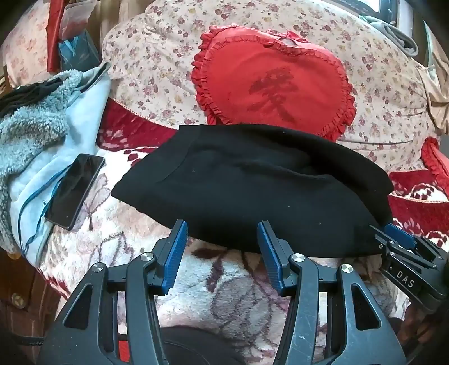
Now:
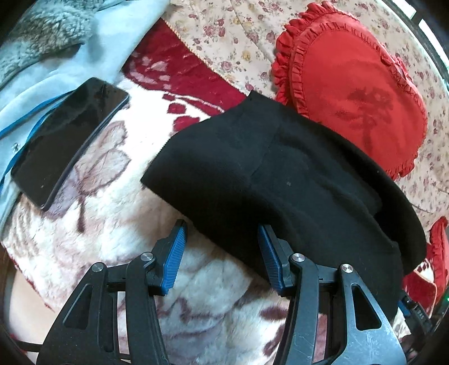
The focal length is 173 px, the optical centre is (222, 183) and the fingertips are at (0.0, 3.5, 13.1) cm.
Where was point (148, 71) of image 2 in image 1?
[112, 139]
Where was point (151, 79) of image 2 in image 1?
[115, 144]
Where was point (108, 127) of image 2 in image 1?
[97, 179]
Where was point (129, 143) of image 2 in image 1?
[109, 183]
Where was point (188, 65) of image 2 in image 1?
[136, 126]
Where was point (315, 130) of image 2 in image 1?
[232, 131]
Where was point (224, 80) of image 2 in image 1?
[163, 126]
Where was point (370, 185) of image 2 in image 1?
[296, 149]
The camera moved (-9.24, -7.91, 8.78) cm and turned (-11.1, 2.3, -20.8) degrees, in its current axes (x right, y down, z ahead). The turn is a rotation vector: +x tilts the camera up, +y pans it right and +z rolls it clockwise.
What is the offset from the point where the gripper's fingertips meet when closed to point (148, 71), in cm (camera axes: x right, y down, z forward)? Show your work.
Match in image 1: (112, 139)
Lens distortion: too large to triangulate
Depth ≈ 20.8 cm
Right of the camera ≈ -11.4 cm
Down from the camera ≈ -17.4 cm
From the fingertips = (right, down, depth) - fingertips = (-11.4, -17.4, 20.8) - (0.0, 3.5, 13.1) = (-11.4, -20.9, 7.7) cm
If I closed now, would that point be between the fingertips? no
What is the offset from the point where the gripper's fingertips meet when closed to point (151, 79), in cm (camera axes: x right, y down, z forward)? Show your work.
Match in image 1: (115, 144)
Lens distortion: too large to triangulate
Depth ≈ 20.5 cm
Right of the camera ≈ -10.4 cm
Down from the camera ≈ -15.3 cm
From the fingertips = (right, down, depth) - fingertips = (-10.4, -15.3, 20.5) - (0.0, 3.5, 13.1) = (-10.4, -18.8, 7.4) cm
If I closed now, would that point be between the fingertips? no
